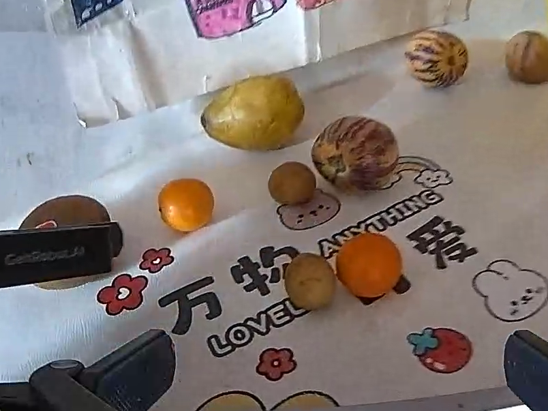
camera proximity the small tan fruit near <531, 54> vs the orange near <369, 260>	The orange
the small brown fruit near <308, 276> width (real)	2.6cm
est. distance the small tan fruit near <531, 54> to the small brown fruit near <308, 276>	29.2cm
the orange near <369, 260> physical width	3.3cm
